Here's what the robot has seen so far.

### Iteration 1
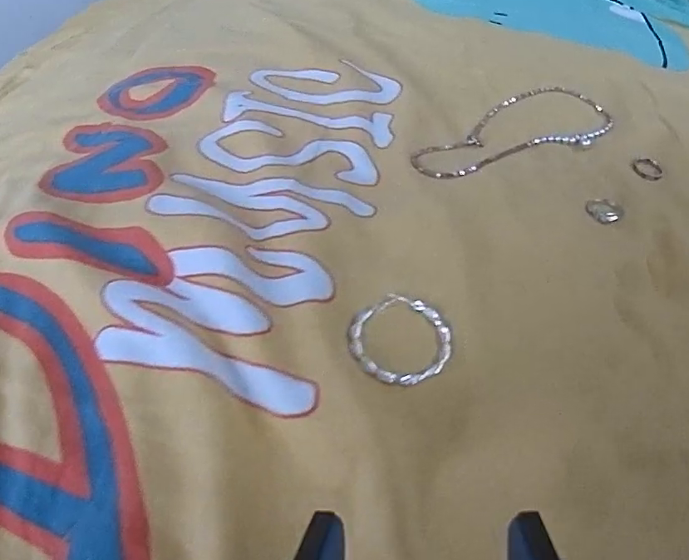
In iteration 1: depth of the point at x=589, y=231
Close to 247 mm.
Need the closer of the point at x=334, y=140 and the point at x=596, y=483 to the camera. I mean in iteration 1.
Should be the point at x=596, y=483.

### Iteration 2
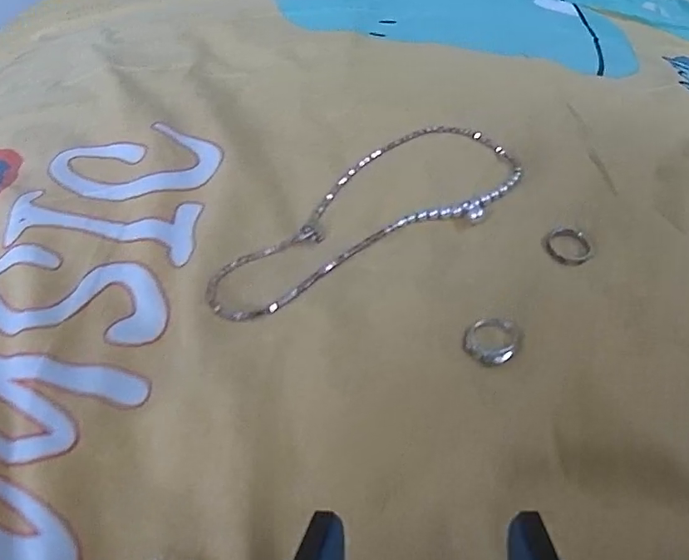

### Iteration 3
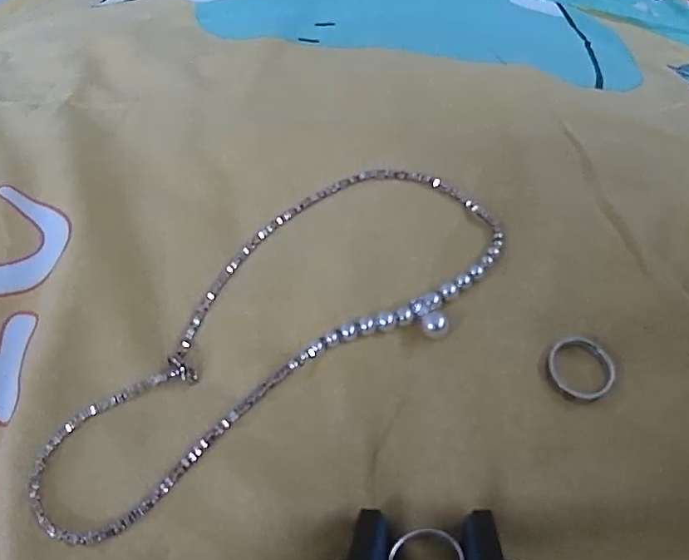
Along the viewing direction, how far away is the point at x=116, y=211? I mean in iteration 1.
Around 263 mm.
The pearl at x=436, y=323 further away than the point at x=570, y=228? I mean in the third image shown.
no
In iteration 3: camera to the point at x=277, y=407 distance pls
Close to 126 mm.
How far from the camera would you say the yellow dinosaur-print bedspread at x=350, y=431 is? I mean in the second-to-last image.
The depth is 159 mm.
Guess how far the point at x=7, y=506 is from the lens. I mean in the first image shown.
Its depth is about 157 mm.
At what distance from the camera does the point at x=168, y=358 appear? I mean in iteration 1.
The depth is 195 mm.
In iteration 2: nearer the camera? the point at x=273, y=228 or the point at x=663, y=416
The point at x=663, y=416 is the nearer one.
